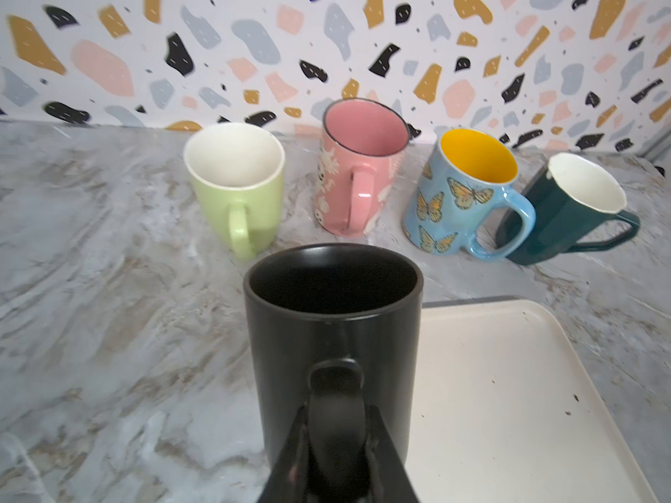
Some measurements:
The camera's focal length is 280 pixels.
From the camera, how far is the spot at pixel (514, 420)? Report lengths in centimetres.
25.7 centimetres or so.
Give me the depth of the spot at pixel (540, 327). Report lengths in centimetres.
Maybe 31.6 centimetres.
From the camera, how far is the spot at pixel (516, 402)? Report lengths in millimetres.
Depth: 266 millimetres.
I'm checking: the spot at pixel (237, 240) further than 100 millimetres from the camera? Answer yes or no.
Yes.
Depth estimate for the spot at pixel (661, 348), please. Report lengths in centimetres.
Somewhere near 32.7 centimetres.
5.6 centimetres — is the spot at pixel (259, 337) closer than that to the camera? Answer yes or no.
No.
